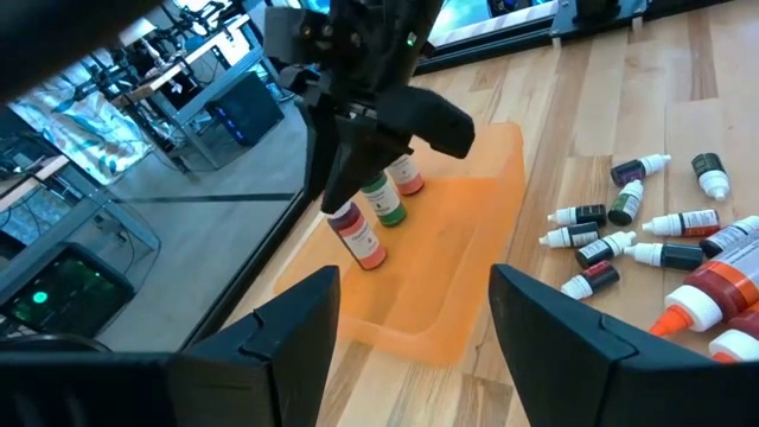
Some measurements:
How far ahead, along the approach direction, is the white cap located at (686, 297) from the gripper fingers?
approx. 11.6 cm
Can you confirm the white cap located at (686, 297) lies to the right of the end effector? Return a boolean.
true
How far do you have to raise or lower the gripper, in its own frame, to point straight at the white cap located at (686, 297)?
7.6 cm down
